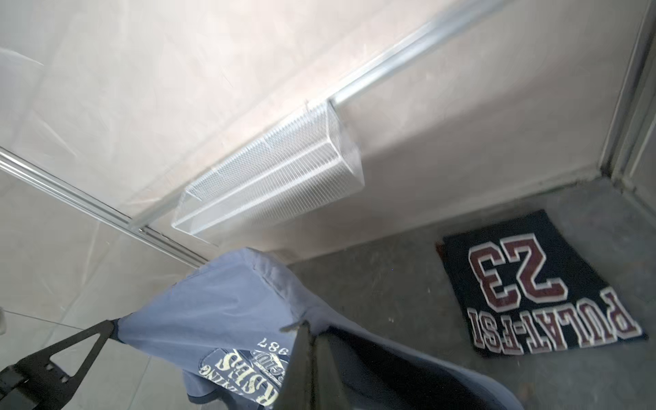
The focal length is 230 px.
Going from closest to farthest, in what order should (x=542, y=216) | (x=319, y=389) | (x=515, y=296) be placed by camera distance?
(x=319, y=389) → (x=515, y=296) → (x=542, y=216)

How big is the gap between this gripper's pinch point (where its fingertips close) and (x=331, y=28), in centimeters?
37.9

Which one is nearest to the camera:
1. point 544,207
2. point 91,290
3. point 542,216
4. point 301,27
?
point 301,27

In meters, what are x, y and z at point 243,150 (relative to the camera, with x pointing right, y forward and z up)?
(-0.151, 0.484, 0.107)

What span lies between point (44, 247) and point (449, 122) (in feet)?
3.27

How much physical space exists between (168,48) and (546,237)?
2.406 feet

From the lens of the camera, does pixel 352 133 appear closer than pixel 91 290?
Yes

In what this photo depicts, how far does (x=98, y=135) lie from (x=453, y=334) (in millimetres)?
863

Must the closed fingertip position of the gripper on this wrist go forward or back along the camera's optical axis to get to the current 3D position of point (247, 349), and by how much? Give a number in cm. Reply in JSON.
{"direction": "forward", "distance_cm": 16.9}

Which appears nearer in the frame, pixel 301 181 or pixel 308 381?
pixel 308 381

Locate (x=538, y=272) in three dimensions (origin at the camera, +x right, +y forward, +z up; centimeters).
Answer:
(39.7, 40.6, -11.2)

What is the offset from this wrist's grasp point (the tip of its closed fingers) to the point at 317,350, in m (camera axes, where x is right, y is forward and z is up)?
(0.002, -0.018, 0.005)

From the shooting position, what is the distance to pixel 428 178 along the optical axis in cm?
54.4

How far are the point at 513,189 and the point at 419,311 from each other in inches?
13.76

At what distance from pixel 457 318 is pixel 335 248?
0.38 metres

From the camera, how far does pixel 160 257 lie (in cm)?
81.9

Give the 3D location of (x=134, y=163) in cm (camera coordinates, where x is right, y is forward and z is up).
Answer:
(-45.0, 57.1, 9.5)

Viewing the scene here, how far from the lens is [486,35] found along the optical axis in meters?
0.33

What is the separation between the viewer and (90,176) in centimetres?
61.7

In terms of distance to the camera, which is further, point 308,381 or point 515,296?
point 515,296

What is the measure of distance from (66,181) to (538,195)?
1207 millimetres

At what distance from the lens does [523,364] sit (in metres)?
0.39

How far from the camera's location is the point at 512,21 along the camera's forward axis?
0.32 metres

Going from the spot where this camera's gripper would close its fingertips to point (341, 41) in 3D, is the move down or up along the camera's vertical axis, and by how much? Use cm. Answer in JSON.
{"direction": "up", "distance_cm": 28.2}

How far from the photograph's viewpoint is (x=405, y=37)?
1.103ft

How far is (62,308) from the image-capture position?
0.59m

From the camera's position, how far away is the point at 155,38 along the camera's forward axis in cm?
36.6
